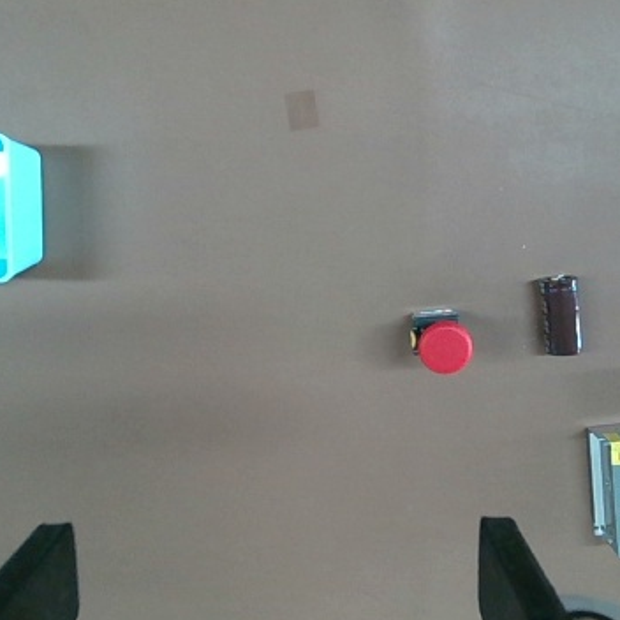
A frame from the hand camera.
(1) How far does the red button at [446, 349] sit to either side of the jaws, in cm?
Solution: right by 9.8 centimeters
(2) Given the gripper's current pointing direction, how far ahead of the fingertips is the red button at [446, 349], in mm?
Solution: around 331 millimeters
